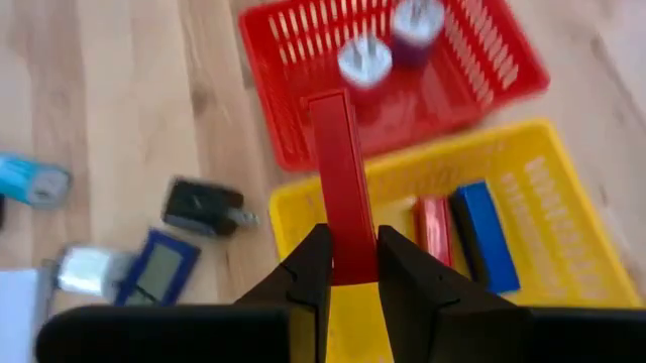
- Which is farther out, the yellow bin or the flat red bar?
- The yellow bin
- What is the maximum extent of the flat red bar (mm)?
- About 58 mm
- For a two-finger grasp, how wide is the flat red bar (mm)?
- About 13 mm
